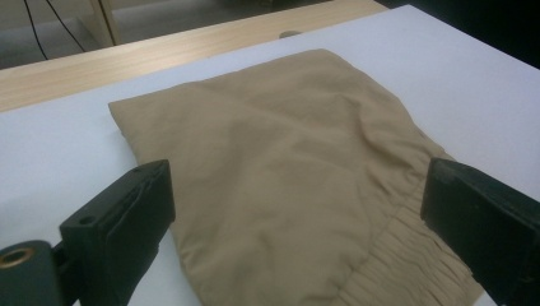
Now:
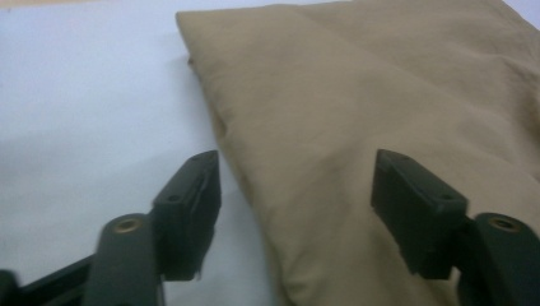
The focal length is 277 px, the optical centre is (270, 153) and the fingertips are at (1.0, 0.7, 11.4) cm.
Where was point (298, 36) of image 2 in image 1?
[195, 104]
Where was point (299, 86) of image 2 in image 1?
[193, 137]
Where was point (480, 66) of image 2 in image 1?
[326, 102]
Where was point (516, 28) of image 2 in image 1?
[348, 73]
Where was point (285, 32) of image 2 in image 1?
[186, 103]
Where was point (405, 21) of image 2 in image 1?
[275, 79]
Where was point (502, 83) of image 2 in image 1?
[343, 110]
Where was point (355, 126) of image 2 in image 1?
[230, 156]
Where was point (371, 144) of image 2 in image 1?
[240, 165]
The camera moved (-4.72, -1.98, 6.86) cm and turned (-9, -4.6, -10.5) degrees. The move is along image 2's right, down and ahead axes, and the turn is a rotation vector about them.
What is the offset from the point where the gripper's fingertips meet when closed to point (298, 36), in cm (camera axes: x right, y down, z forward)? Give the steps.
Match in image 1: (195, 104)
Lens distortion: small
Without the rotation = (195, 104) rotated by (9, 4.6, 10.5) degrees = (230, 48)
Shift in x = 230 − 298 = -68 px
Pixels from centre = 230 − 270 = -40 px
Depth = (focal length × move right − pixels from centre × move ahead) / shift = (277 × (-4.72) − (-40) × 6.86) / (-68) = (-1307.44 − (-274.4)) / (-68) = -1033.04 / (-68) = 15.2 cm
Right of the camera = (x − centre x) × depth / focal length = (298 − 270) × 15.2 / 277 = 1.5 cm
Down from the camera = (y − centre y) × depth / focal length = (36 − 153) × 15.2 / 277 = -6.4 cm
From the fingertips = (right, down, depth) − fingertips = (1.5, -6.4, 15.2) − (1.0, 0.7, 11.4) = (0.5, -7.1, 3.8) cm
Between the fingers? no
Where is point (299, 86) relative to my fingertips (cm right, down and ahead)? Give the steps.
Match in image 1: (193, 137)
Lens distortion: small
Without the rotation = (193, 137) rotated by (9, 4.6, 10.5) degrees = (223, 82)
Shift in x = 223 − 299 = -76 px
Pixels from centre = 223 − 270 = -47 px
Depth = (focal length × move right − pixels from centre × move ahead) / shift = (277 × (-4.72) − (-47) × 6.86) / (-76) = (-1307.44 − (-322.42)) / (-76) = -985.02 / (-76) = 13.0 cm
Right of the camera = (x − centre x) × depth / focal length = (299 − 270) × 13.0 / 277 = 1.4 cm
Down from the camera = (y − centre y) × depth / focal length = (86 − 153) × 13.0 / 277 = -3.1 cm
From the fingertips = (right, down, depth) − fingertips = (1.4, -3.1, 13.0) − (1.0, 0.7, 11.4) = (0.4, -3.8, 1.6) cm
Between the fingers? no
